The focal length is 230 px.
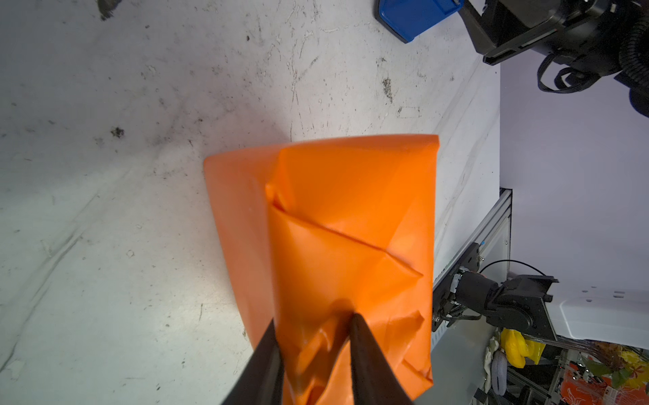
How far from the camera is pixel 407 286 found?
0.324ft

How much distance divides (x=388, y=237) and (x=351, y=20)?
0.748ft

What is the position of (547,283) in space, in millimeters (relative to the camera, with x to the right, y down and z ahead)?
(362, 124, 361)

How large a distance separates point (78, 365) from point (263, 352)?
0.528ft

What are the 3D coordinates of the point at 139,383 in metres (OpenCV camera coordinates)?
(-0.130, 0.125, 0.166)

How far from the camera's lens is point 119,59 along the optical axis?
135mm

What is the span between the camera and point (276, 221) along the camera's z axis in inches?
2.57

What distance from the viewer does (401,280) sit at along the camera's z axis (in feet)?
0.312

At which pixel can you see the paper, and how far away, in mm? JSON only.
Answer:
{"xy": [351, 211], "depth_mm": 75}

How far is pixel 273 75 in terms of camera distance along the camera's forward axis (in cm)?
19.0

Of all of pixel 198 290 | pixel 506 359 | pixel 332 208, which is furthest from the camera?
pixel 506 359

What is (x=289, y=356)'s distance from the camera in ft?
0.248

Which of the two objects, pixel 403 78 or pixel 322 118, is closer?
pixel 322 118

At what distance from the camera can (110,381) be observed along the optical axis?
15.5 centimetres

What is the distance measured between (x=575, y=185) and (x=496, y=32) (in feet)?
1.563

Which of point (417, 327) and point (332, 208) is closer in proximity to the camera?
point (332, 208)

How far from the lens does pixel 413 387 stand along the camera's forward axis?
114 millimetres

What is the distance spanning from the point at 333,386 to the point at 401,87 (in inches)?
11.69
